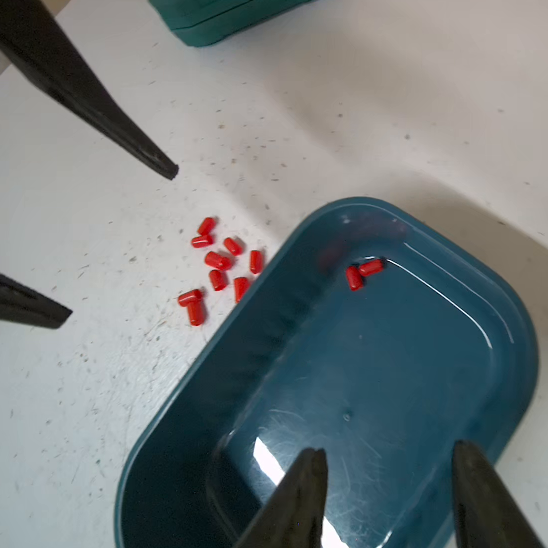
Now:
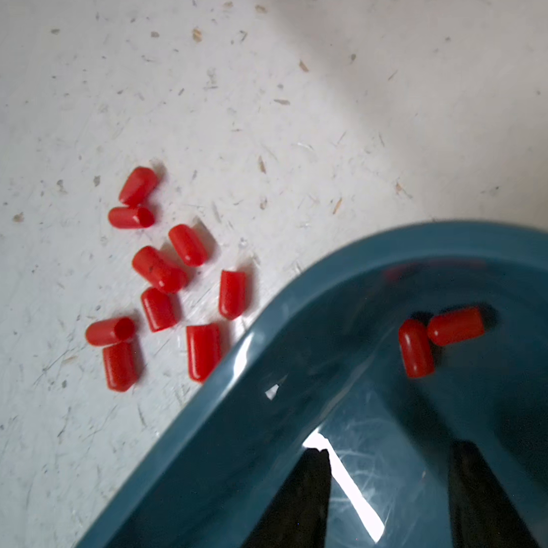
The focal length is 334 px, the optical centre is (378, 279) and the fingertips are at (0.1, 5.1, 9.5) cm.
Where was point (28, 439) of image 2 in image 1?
[132, 378]
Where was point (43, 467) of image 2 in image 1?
[141, 392]
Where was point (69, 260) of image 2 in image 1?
[163, 273]
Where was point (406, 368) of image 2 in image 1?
[350, 286]
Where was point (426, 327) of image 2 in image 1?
[357, 268]
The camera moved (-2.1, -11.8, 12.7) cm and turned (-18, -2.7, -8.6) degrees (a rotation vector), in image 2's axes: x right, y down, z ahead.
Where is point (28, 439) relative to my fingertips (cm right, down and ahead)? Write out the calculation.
Same point in image 1: (132, 378)
Lens distortion: small
With the camera's turn undone = (132, 378) rotated by (18, 2.7, 8.6) degrees = (157, 235)
Shift in y = 235 - 439 = -204 px
Pixels from centre = 235 - 279 = -44 px
Depth = (focal length * move down - pixels from centre * move ahead) / shift = (334 * (-11.8) - (-44) * 12.7) / (-204) = (-3941.2 - (-558.8)) / (-204) = -3382.4 / (-204) = 16.6 cm
Right of the camera ~ -17.4 cm
Down from the camera ~ 7.4 cm
From the fingertips = (right, down, depth) - fingertips = (-17.4, 7.4, 16.6) - (0.1, 5.1, 9.5) = (-17.5, 2.3, 7.1) cm
Between the fingers? no
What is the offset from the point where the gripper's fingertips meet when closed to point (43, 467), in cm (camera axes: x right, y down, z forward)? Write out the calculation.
Same point in image 1: (141, 392)
Lens distortion: small
With the camera's turn undone = (141, 392) rotated by (18, 2.7, 8.6) degrees = (166, 249)
Shift in y = 249 - 467 = -218 px
Pixels from centre = 249 - 279 = -30 px
Depth = (focal length * move down - pixels from centre * move ahead) / shift = (334 * (-11.8) - (-30) * 12.7) / (-218) = (-3941.2 - (-381)) / (-218) = -3560.2 / (-218) = 16.3 cm
Right of the camera ~ -16.4 cm
Down from the camera ~ 8.6 cm
From the fingertips = (right, down, depth) - fingertips = (-16.4, 8.6, 16.3) - (0.1, 5.1, 9.5) = (-16.5, 3.5, 6.8) cm
Between the fingers? no
